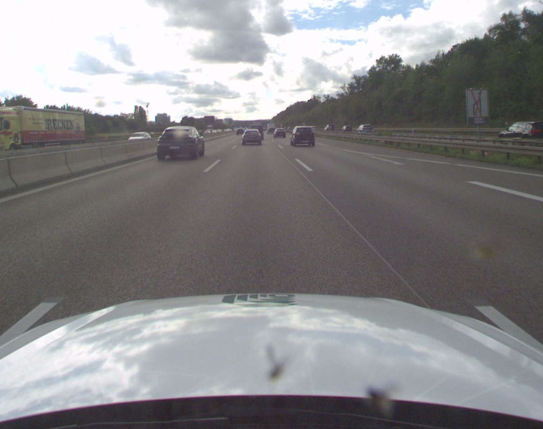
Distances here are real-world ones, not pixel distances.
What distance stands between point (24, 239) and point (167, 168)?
10880 mm

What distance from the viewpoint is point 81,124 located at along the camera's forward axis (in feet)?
154

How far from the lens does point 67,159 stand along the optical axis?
15089 millimetres

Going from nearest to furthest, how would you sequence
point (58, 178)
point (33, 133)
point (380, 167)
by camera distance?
point (58, 178) → point (380, 167) → point (33, 133)

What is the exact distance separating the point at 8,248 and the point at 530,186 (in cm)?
1105

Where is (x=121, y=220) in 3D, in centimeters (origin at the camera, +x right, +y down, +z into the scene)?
(-252, 7, 744)

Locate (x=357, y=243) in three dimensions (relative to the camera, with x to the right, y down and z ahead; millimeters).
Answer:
(1073, 323, 5935)

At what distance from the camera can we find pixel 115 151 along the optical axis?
2006 centimetres

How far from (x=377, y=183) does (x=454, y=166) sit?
255 inches

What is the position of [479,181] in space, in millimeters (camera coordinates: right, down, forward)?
(5467, -920, 12133)

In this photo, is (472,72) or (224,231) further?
(472,72)

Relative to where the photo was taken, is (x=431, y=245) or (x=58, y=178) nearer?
(x=431, y=245)

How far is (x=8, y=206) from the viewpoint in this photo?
9044 millimetres

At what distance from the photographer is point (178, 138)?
780 inches

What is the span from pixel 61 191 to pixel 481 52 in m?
69.2

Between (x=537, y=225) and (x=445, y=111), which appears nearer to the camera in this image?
(x=537, y=225)

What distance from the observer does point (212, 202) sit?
9111mm

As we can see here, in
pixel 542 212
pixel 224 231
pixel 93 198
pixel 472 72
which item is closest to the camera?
pixel 224 231

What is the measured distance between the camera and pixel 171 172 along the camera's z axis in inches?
598

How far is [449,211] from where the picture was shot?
8092 millimetres

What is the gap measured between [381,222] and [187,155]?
14234mm

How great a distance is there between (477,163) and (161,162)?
13364 millimetres

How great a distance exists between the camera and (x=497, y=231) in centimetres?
657
